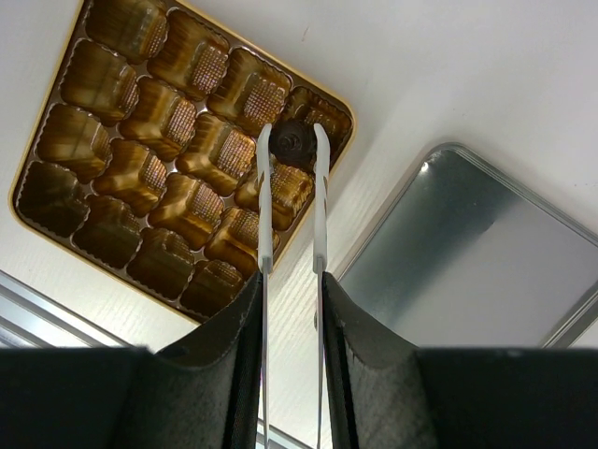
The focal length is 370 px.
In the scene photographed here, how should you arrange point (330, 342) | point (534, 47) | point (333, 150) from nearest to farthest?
1. point (330, 342)
2. point (333, 150)
3. point (534, 47)

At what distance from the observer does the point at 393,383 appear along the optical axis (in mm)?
46

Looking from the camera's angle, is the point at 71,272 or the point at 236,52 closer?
the point at 236,52

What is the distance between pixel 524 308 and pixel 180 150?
292 millimetres

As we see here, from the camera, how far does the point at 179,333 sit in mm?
322

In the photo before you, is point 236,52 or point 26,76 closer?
point 236,52

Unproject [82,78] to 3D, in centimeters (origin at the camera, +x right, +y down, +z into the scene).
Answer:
(-13.7, -9.4, 23.1)

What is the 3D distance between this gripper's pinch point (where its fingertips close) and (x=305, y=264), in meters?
0.15

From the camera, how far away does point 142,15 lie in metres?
0.23

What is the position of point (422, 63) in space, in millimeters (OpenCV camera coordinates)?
(88, -114, 255)

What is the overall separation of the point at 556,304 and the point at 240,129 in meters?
0.28

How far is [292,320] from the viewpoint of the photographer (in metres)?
0.31

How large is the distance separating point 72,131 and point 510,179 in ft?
1.02

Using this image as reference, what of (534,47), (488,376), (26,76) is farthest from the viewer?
(26,76)

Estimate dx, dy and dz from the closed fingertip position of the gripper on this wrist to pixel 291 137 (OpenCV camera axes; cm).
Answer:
(-0.1, -6.9, 5.2)

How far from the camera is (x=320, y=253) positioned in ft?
0.51

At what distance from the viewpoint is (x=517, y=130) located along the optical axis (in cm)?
26.1

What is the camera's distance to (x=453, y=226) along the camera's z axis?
281 mm

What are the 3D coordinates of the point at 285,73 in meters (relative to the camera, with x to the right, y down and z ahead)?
(-0.007, -0.090, 0.216)

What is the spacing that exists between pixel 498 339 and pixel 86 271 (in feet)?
1.16

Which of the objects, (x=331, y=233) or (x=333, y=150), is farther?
(x=331, y=233)

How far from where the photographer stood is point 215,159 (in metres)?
0.25

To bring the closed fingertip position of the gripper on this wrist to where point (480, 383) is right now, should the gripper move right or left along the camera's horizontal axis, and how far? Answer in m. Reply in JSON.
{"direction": "right", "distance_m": 0.018}

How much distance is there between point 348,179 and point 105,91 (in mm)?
179

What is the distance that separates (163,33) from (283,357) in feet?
0.87

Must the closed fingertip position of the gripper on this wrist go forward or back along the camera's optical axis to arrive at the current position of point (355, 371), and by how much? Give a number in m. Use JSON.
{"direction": "back", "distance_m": 0.091}

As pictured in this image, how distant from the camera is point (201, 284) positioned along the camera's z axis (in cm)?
25.4
